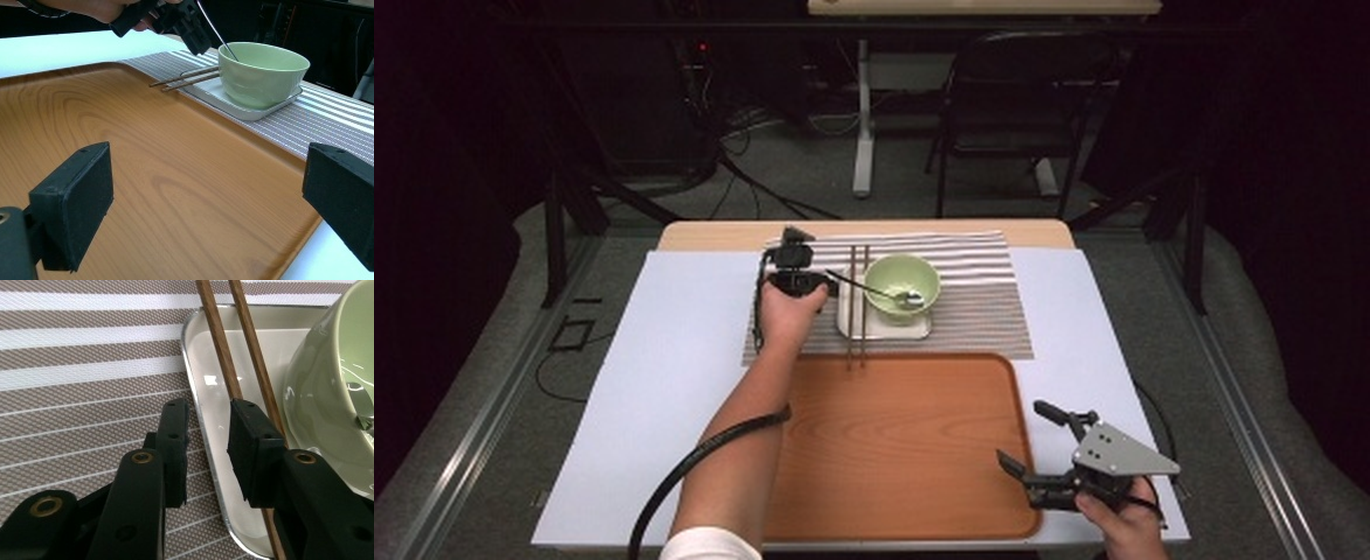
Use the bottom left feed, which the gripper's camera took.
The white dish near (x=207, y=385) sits 15.9cm from the camera.
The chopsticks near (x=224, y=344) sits 14.6cm from the camera.
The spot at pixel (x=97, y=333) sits 14.7cm from the camera.
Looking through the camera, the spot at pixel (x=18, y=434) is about 12.1cm away.
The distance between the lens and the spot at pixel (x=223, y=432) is 15.4cm.
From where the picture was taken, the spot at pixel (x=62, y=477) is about 12.3cm away.
